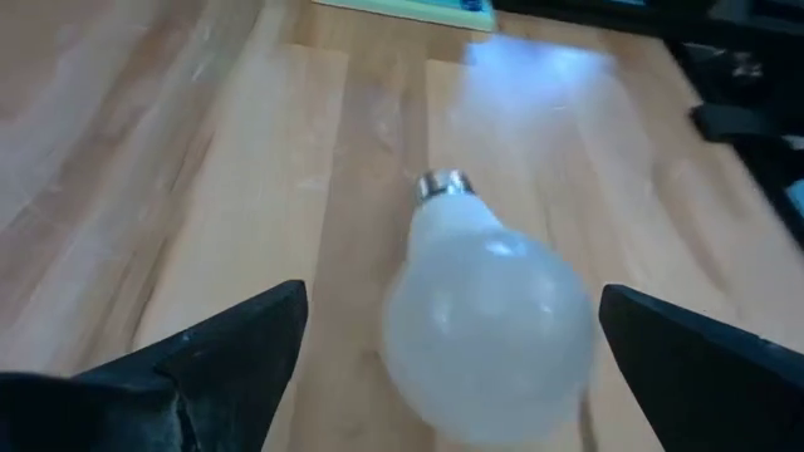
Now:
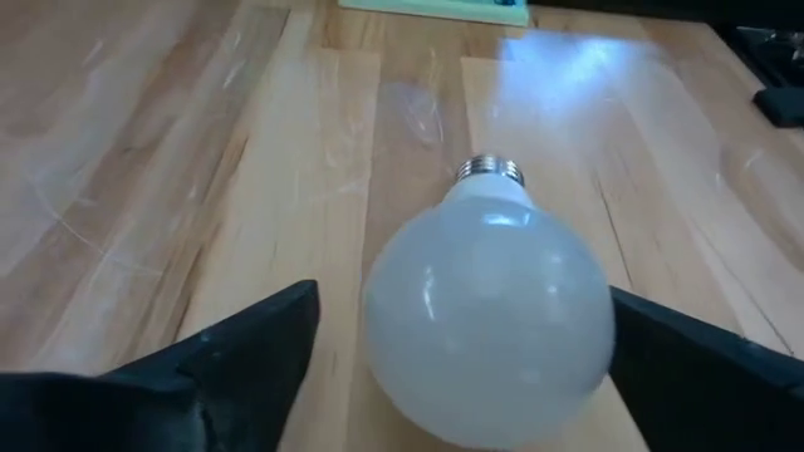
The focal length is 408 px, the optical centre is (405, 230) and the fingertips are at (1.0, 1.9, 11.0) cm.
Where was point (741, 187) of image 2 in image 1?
[667, 196]
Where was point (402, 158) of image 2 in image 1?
[362, 158]
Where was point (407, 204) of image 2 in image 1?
[365, 202]
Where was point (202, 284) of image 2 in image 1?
[167, 271]
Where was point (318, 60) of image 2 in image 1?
[287, 57]
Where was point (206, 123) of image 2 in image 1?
[175, 116]
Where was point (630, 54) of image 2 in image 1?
[585, 64]
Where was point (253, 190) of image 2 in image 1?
[218, 184]
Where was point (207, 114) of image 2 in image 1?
[176, 107]
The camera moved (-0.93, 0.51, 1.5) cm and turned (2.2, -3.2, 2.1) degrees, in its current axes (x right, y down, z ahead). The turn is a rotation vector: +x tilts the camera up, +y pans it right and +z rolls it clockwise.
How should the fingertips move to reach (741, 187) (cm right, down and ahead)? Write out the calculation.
Same point in image 1: (667, 196)
Lens distortion: small
Corrected for the turn = (667, 196) rotated by (-2.2, 3.2, -2.1) degrees = (698, 200)
Shift in x = 698 - 741 = -43 px
Pixels from centre = 698 - 405 = 293 px
Depth = (focal length * move right - pixels from centre * move ahead) / shift = (408 * (-0.93) - 293 * 1.5) / (-43) = (-379.44 - 439.5) / (-43) = -818.94 / (-43) = 19.0 cm
Right of the camera ≈ 15.9 cm
Down from the camera ≈ -2.0 cm
From the fingertips = (right, down, depth) - fingertips = (15.9, -2.0, 19.0) - (1.0, 1.9, 11.0) = (14.9, -3.9, 8.0) cm
Would the fingertips close on that exact spot? no
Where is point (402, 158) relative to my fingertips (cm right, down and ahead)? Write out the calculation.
Same point in image 1: (362, 158)
Lens distortion: small
Corrected for the turn = (362, 158) rotated by (-2.2, 3.2, -2.1) degrees = (383, 176)
Shift in x = 383 - 402 = -19 px
Pixels from centre = 383 - 405 = -22 px
Depth = (focal length * move right - pixels from centre * move ahead) / shift = (408 * (-0.93) - (-22) * 1.5) / (-19) = (-379.44 - (-33)) / (-19) = -346.44 / (-19) = 18.2 cm
Right of the camera = (x - centre x) * depth / focal length = (402 - 405) * 18.2 / 408 = -0.1 cm
Down from the camera = (y - centre y) * depth / focal length = (158 - 230) * 18.2 / 408 = -3.2 cm
From the fingertips = (right, down, depth) - fingertips = (-0.1, -3.2, 18.2) - (1.0, 1.9, 11.0) = (-1.1, -5.1, 7.2) cm
Would the fingertips close on that exact spot? no
